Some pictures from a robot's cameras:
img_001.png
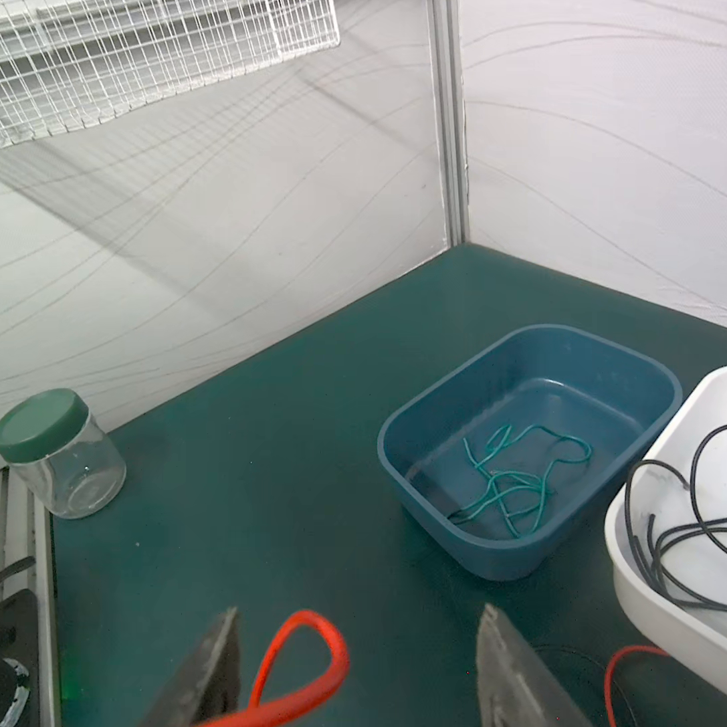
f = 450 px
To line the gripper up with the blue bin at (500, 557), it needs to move 10 cm to the right.
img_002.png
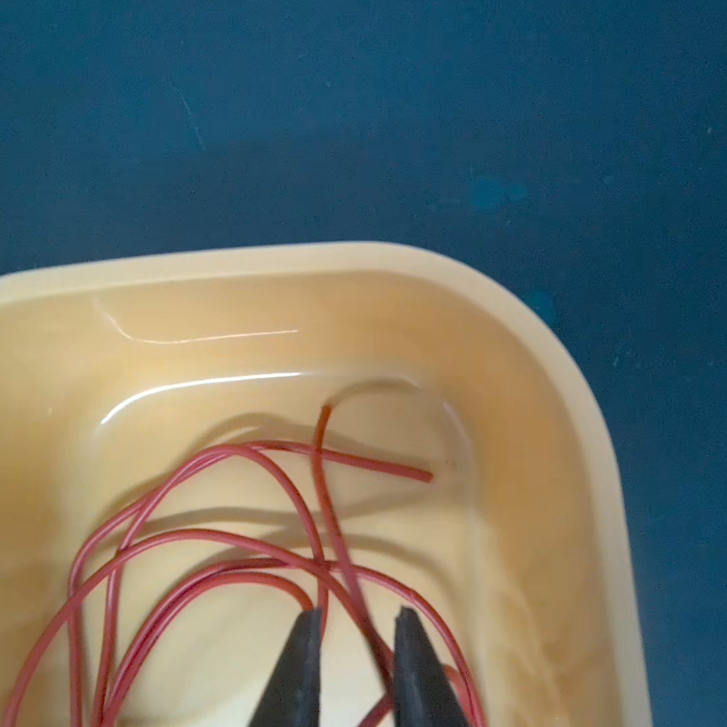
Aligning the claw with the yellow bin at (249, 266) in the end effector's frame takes 2 cm to the left and 7 cm up.
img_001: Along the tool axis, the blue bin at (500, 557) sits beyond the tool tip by 16 cm.
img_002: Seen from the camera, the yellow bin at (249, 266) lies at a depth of 9 cm.
